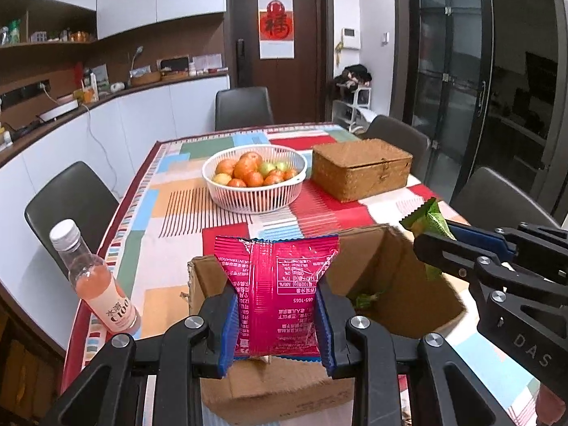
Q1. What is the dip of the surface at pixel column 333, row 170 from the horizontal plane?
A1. 89°

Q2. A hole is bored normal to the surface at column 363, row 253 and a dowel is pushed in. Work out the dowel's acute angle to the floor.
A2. 2°

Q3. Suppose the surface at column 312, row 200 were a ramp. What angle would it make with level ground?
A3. 0°

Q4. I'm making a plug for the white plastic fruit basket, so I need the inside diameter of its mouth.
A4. 249 millimetres

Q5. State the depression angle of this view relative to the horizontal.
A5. 35°

